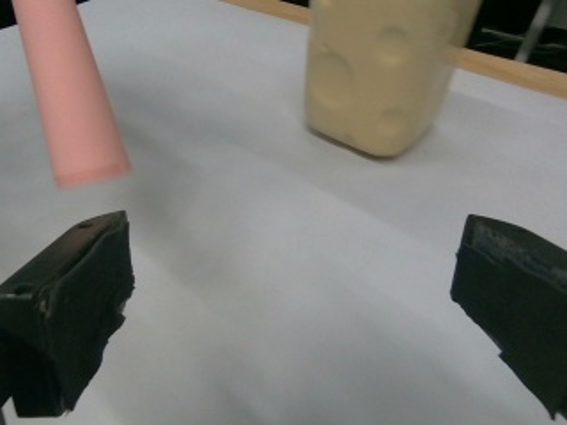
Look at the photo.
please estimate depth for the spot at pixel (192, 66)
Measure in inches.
Estimated at 14.7 in.
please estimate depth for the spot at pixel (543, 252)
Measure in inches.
Estimated at 3.0 in.
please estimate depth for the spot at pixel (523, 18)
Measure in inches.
Estimated at 58.1 in.
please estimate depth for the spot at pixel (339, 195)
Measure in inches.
Estimated at 10.0 in.
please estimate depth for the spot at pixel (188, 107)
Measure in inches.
Estimated at 12.7 in.
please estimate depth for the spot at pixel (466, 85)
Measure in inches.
Estimated at 14.0 in.
